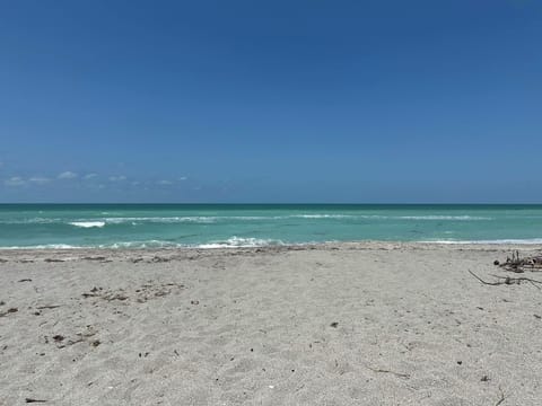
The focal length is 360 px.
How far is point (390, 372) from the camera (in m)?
3.209
